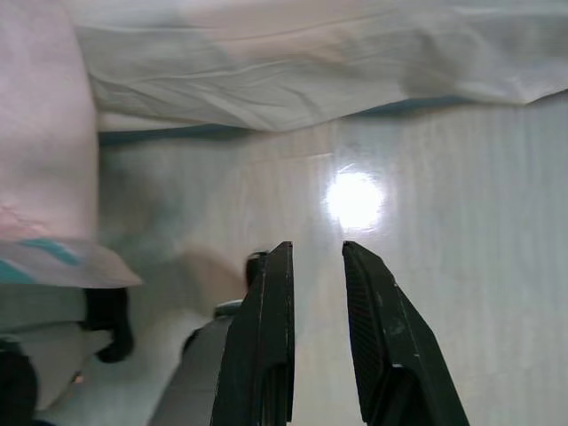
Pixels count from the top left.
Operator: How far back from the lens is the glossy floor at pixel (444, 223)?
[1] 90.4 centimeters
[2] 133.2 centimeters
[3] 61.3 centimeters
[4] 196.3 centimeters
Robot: [3]
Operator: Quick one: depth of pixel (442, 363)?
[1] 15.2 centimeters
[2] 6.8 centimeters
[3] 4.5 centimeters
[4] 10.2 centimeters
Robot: [2]
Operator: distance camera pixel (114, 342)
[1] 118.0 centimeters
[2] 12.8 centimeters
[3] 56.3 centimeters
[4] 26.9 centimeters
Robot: [3]
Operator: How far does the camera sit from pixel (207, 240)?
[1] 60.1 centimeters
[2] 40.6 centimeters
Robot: [1]
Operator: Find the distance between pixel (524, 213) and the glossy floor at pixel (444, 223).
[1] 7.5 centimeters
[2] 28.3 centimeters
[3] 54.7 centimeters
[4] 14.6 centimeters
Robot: [4]
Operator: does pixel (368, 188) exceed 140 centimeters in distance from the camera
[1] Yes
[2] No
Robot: [2]
